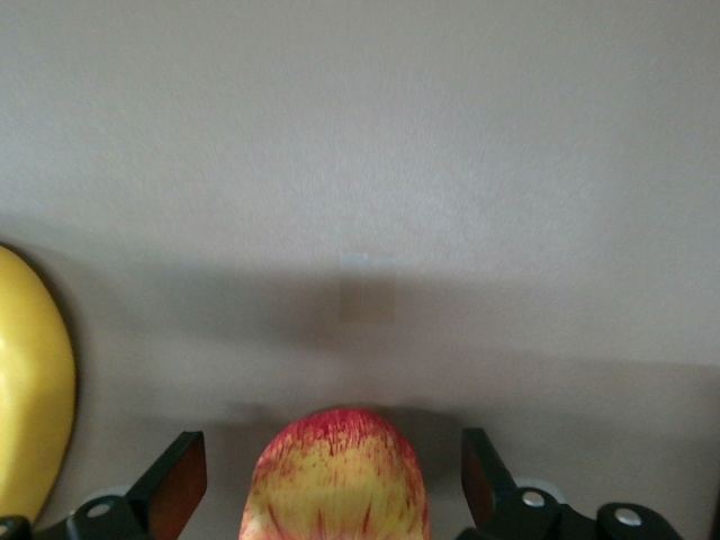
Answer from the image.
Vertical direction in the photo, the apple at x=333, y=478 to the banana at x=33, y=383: up.
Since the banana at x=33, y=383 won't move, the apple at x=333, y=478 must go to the left in the image to meet it.
